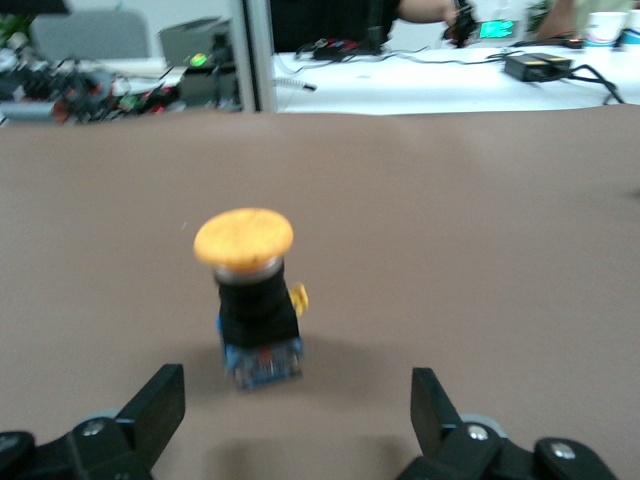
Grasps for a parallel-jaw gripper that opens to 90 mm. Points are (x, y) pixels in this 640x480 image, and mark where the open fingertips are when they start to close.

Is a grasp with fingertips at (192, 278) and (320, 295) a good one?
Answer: Yes

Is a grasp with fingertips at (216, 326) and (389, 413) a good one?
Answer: No

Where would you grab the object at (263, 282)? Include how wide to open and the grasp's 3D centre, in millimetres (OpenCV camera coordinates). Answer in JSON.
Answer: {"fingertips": [[182, 305], [321, 276]], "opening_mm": 62, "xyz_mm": [-31, 21, 173]}

